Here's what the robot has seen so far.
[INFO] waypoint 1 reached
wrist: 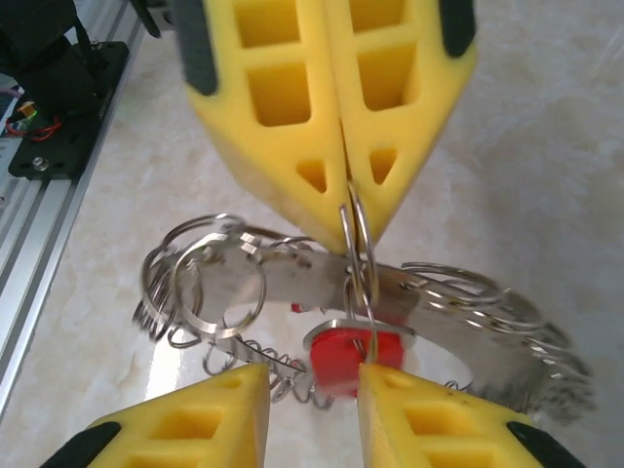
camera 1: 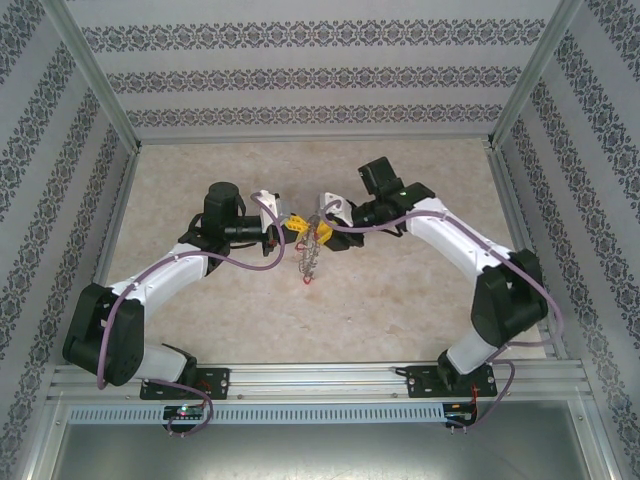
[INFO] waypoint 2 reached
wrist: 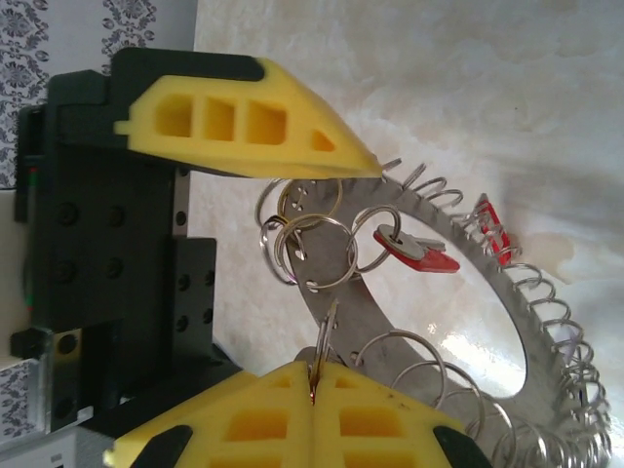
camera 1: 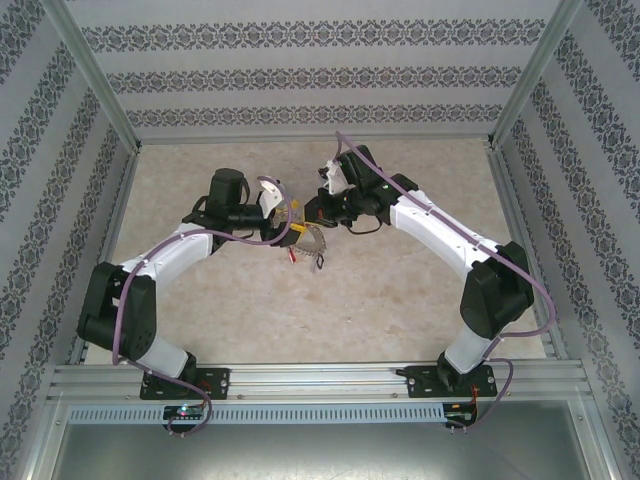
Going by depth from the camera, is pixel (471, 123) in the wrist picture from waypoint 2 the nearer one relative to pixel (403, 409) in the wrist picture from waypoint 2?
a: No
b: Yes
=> a
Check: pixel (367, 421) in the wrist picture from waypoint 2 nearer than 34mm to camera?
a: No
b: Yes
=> a
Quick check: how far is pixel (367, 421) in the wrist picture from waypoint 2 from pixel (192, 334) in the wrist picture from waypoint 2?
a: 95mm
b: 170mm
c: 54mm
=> a
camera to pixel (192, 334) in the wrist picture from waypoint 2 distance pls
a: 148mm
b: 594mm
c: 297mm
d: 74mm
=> a
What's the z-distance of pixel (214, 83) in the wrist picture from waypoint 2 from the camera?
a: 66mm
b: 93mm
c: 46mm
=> b
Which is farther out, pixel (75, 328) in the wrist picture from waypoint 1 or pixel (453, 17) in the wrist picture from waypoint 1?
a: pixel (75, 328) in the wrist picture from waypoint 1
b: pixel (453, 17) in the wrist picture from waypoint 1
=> a
